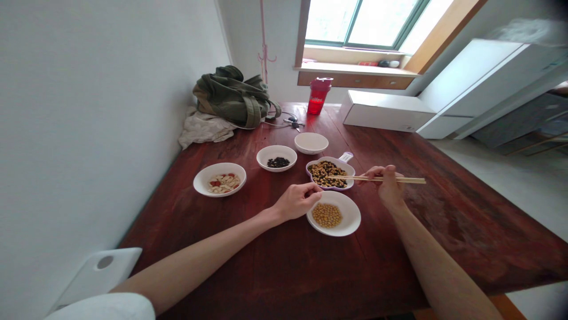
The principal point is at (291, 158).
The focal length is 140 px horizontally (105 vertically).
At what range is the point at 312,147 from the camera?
460 mm

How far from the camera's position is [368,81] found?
173.9cm

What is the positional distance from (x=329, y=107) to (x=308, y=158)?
1.779ft

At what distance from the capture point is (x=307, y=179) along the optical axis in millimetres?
436

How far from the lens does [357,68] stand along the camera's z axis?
170.9 centimetres

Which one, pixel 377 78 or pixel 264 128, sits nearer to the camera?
pixel 264 128

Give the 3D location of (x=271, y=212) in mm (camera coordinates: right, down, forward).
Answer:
(-43, 156, 304)

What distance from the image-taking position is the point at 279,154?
45.2 cm

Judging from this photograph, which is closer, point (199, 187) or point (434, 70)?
point (199, 187)

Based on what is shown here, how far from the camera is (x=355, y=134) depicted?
63.1 cm

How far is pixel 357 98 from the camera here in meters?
0.63

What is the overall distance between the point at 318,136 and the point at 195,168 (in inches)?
16.47

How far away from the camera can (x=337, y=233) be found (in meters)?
0.28

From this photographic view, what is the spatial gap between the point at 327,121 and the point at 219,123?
493 millimetres

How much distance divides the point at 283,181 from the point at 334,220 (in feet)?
0.61

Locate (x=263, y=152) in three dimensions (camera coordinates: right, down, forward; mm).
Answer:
(-85, -20, 428)

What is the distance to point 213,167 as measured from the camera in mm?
384

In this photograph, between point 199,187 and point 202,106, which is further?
point 202,106

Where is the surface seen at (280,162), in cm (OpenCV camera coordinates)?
(-3.5, 2.1, 45.8)

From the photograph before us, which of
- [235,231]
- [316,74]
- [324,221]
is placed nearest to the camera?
[235,231]

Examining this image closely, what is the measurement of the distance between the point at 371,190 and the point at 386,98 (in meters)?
0.58

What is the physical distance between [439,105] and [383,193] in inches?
87.21

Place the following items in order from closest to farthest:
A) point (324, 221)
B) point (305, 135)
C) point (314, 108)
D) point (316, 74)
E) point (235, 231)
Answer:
point (235, 231) < point (324, 221) < point (305, 135) < point (314, 108) < point (316, 74)
